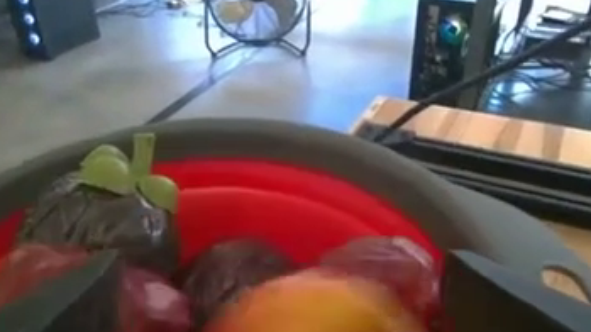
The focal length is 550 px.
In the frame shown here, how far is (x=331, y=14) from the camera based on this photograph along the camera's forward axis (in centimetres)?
356.8

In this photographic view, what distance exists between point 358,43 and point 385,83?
544 millimetres

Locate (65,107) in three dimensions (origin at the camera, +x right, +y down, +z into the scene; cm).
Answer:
(-110.2, -28.0, 253.5)

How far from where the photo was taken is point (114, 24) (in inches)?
138.96

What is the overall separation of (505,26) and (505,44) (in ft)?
0.606

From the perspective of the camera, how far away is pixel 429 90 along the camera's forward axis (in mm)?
2340

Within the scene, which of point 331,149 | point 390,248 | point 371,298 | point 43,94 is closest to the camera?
point 371,298

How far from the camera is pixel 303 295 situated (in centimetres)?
10.5

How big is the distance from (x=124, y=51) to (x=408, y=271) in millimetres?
3231

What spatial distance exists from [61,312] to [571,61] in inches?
104.13

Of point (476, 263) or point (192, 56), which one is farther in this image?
point (192, 56)

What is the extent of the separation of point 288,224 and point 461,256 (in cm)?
10.6

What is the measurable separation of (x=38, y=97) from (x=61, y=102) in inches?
6.61

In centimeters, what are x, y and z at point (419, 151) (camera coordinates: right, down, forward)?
(12.7, -1.5, 58.9)

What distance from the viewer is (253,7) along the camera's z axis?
3.006 meters

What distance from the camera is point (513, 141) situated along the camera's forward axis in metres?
0.608

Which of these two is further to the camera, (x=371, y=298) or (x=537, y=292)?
(x=371, y=298)

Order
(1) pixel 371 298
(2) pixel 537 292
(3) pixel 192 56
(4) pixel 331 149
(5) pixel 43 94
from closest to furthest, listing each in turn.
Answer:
(2) pixel 537 292
(1) pixel 371 298
(4) pixel 331 149
(5) pixel 43 94
(3) pixel 192 56

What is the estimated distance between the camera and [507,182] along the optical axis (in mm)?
541

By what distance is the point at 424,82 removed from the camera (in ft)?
7.686

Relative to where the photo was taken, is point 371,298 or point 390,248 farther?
point 390,248

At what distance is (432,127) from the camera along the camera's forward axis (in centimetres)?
63.6

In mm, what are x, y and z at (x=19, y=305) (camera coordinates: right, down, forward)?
(-39, 20, 73)
